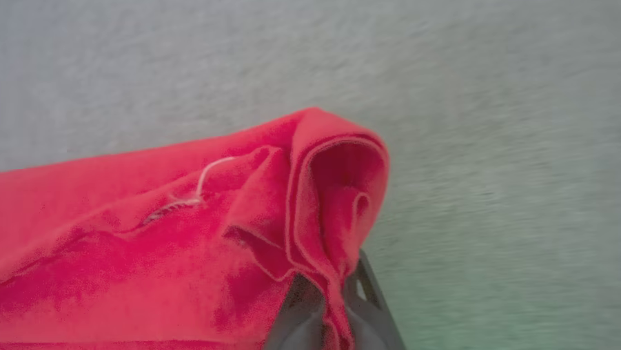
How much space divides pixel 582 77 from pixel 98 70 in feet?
0.75

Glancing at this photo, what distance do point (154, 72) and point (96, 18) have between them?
6.1 cm

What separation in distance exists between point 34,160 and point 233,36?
0.396ft

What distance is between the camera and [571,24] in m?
0.14

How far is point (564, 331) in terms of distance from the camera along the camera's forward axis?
0.365ft

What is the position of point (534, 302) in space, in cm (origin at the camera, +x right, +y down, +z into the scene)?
(8.1, 4.6, 11.5)

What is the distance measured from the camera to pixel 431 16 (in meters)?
0.16

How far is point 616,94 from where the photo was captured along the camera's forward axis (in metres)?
0.13

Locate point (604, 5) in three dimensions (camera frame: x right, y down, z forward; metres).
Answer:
(0.127, -0.073, 0.139)

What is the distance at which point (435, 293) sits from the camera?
4.83 inches

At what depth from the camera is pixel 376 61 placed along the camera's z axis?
15.4cm

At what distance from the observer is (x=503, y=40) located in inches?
5.68

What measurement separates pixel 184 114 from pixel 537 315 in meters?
0.17

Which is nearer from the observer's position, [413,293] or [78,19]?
[413,293]

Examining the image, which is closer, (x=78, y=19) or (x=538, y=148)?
(x=538, y=148)

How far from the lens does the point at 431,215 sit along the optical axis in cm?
13.0

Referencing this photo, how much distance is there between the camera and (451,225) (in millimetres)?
127

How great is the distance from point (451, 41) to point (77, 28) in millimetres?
203

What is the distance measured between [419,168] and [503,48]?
0.07m

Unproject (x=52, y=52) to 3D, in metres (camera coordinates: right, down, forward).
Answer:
(-0.146, -0.069, 0.200)
